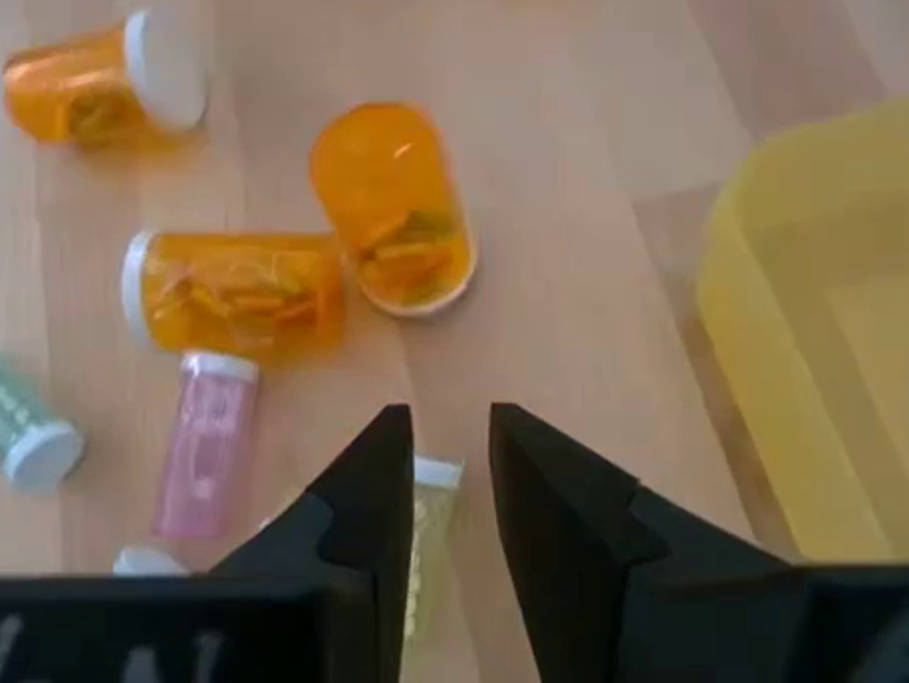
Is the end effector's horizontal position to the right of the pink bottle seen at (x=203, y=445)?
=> Yes
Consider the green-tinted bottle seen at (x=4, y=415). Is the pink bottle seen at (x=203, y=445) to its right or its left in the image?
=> Right
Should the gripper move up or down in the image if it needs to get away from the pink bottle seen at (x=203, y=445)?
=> Up
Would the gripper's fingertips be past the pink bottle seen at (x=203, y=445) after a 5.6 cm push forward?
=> No
